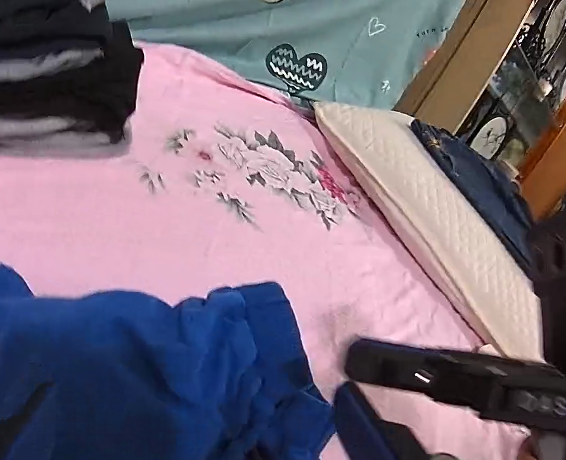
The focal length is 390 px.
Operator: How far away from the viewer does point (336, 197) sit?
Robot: Close to 24.8 inches.
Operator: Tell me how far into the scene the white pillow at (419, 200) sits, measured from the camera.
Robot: It's roughly 25.5 inches from the lens.
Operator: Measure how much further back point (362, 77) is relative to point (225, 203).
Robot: 16.4 inches farther.
